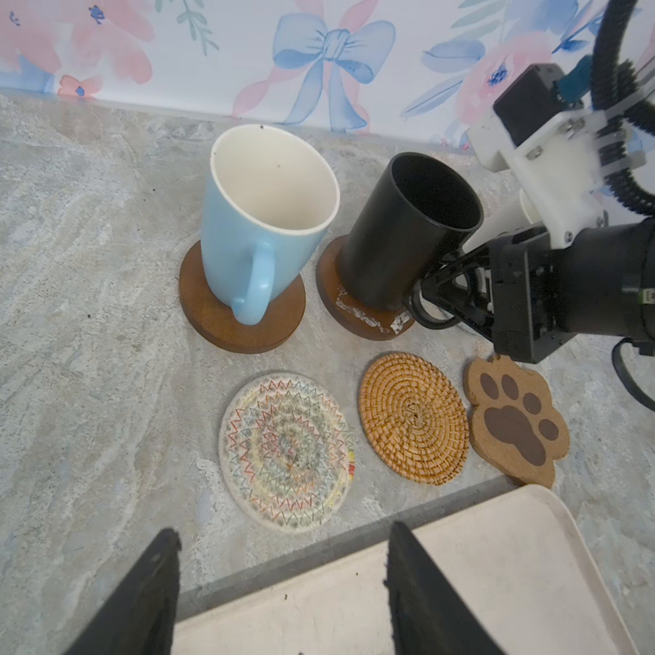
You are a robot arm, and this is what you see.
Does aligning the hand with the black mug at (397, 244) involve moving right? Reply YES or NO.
YES

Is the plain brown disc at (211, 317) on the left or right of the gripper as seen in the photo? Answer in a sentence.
The plain brown disc at (211, 317) lies to the gripper's left.

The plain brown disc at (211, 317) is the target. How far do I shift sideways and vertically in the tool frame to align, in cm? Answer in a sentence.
To center the plain brown disc at (211, 317) on the tool axis, the gripper moves 4.8 centimetres to the left and 2.9 centimetres down.

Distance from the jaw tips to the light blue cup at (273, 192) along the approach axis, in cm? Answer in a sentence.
For the fingertips to be even with the light blue cup at (273, 192), the arm must advance 22.1 centimetres.

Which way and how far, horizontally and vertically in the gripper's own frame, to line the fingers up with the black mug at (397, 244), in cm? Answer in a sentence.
To center the black mug at (397, 244) on the tool axis, the gripper moves 9.4 centimetres to the right and 2.1 centimetres up.

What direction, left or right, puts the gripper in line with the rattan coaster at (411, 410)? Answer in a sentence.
The side of the gripper that the rattan coaster at (411, 410) is on is the right.

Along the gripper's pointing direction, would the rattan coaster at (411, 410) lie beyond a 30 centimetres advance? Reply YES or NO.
NO

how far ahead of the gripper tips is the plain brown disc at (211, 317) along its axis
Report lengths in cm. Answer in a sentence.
Counting only the direction the gripper points, the plain brown disc at (211, 317) is ahead of the jaw tips by 20.2 centimetres.

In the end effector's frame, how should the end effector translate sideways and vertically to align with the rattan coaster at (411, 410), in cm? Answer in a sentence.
The sideways and vertical offset from the gripper's axis to the rattan coaster at (411, 410) is 11.8 centimetres to the right and 10.7 centimetres down.

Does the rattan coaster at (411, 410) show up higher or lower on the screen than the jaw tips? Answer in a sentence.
The rattan coaster at (411, 410) is higher in the picture.

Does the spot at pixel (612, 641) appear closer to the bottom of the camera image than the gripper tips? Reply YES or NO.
YES.

